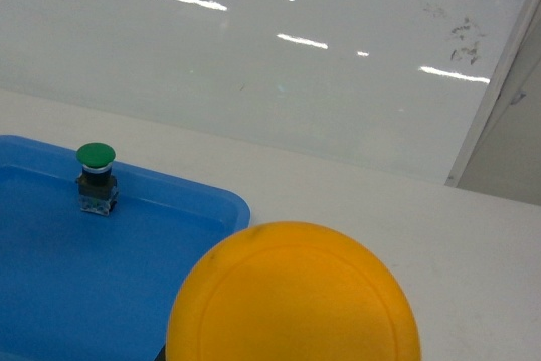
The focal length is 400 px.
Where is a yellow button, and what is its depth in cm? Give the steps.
Location: (294, 336)
Endpoints: (167, 332), (418, 332)
Span in pixels = 418 - 167 = 251 px
True span ~ 4.1 cm
Distance = focal length * true span / span in pixels = 400 * 4.1 / 251 = 6.5 cm
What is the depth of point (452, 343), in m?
0.41
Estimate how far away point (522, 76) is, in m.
0.57
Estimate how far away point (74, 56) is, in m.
0.60
